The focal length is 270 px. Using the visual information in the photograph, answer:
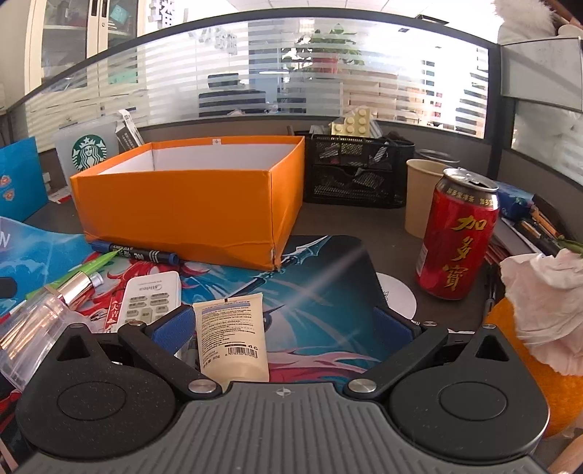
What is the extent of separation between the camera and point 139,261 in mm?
298

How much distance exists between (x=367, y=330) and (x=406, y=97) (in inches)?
17.44

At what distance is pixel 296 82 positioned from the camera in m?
0.45

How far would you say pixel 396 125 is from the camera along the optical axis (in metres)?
0.45

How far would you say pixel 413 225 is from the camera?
0.34 metres

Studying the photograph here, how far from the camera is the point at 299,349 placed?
19.3 centimetres

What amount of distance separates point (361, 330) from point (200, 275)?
0.17 m

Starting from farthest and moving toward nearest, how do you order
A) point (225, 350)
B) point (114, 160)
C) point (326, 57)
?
point (326, 57) > point (114, 160) > point (225, 350)

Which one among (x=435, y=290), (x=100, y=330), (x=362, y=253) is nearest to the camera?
(x=100, y=330)

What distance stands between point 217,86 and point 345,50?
26.1 centimetres

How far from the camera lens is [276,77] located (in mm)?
452

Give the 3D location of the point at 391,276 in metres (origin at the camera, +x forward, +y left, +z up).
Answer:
(0.267, -0.116, -0.036)

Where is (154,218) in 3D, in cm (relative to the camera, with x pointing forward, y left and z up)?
(27.3, 13.7, 2.5)

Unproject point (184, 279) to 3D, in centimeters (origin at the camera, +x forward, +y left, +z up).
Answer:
(26.8, 10.0, -3.9)

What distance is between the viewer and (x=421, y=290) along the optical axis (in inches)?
9.60

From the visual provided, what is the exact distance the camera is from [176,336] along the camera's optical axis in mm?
102

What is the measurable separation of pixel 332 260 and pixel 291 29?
1.422ft

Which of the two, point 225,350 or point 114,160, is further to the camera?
point 114,160

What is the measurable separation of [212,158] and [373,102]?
0.31m

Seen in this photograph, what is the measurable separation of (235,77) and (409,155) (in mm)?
355

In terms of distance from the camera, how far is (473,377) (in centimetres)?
4.9

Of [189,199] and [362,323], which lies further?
[189,199]

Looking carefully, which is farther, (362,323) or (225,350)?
(362,323)
